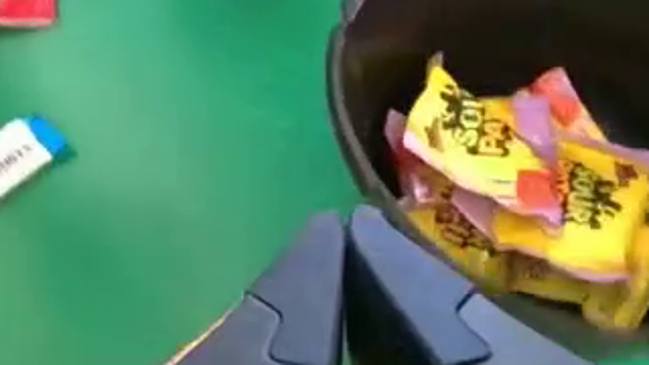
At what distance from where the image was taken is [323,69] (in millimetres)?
375

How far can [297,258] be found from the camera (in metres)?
0.085

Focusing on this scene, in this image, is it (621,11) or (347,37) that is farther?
(621,11)

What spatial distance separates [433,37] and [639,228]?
0.394ft

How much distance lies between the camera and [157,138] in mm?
364

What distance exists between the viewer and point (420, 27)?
0.284 meters

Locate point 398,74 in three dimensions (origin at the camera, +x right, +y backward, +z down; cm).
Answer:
(3.2, -28.9, -4.8)

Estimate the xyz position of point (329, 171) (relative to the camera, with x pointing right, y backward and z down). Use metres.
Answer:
(0.002, -0.350, -0.007)

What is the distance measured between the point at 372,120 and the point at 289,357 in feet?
0.727

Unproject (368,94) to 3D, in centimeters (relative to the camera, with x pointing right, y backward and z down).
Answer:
(1.7, -26.3, -3.6)

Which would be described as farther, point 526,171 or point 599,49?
point 599,49

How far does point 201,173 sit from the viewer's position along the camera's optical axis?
354mm

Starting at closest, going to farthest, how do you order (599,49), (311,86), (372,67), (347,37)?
(347,37), (372,67), (599,49), (311,86)

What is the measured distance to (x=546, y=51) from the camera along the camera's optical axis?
0.330 metres

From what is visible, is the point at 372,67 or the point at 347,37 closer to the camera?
the point at 347,37

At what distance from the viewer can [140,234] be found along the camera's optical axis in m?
0.342

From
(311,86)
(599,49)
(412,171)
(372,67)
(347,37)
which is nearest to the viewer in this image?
(347,37)

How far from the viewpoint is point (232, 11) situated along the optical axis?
39.6 cm

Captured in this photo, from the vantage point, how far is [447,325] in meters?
0.069

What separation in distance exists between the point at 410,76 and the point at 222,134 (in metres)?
0.116

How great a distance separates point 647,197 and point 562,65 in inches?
3.16

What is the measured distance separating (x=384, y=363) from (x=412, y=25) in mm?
218

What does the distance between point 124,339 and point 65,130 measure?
12.7 centimetres
